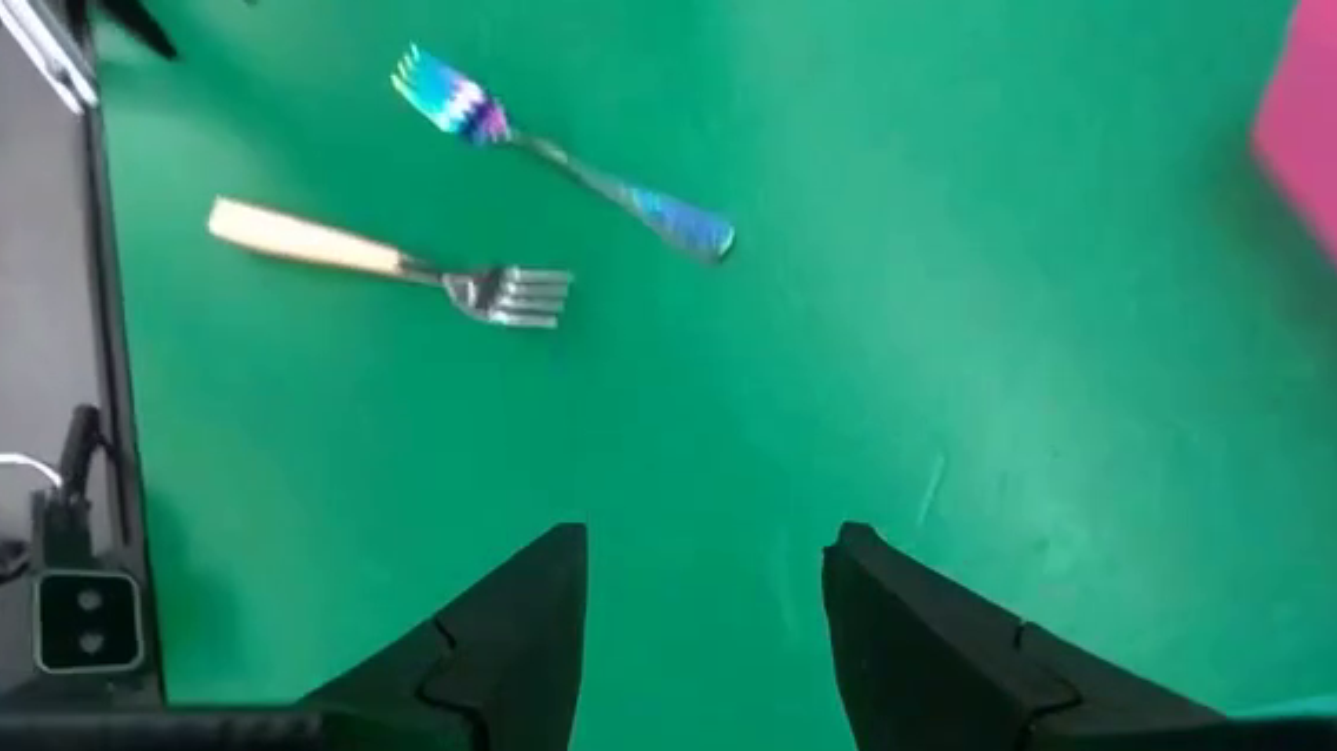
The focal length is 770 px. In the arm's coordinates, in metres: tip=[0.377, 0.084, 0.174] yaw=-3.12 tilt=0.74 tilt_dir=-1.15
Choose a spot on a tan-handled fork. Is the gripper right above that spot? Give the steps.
Tan-handled fork: pixel (380, 255)
Where the gripper would land: (835, 626)
Gap right in the image: about -0.184 m
Gap up in the image: about 0.165 m
Image right, in the arm's axes = (cos(yaw), sin(yaw)) = (cos(-3.12), sin(-3.12)) = (-1.000, -0.022)
Image up, in the arm's axes = (-sin(yaw), cos(yaw)) = (0.022, -1.000)
Move = gap right * image right + gap up * image up = -0.184 * (-1.000, -0.022) + 0.165 * (0.022, -1.000) = (0.188, -0.161) m
New position = tip + move = (0.377, 0.084) + (0.188, -0.161) = (0.565, -0.077) m
Distance to move = sqrt(0.188^2 + (-0.161)^2) = 0.248 m
Lined up (within 0.02 m)? 0.248 >= 0.02, so no
